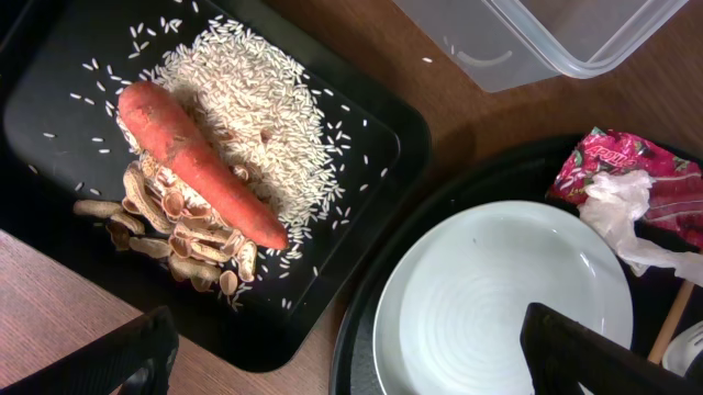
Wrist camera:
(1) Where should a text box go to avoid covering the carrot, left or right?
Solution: Right
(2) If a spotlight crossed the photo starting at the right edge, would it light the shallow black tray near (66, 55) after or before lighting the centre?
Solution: After
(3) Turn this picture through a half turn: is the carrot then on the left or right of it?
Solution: Right
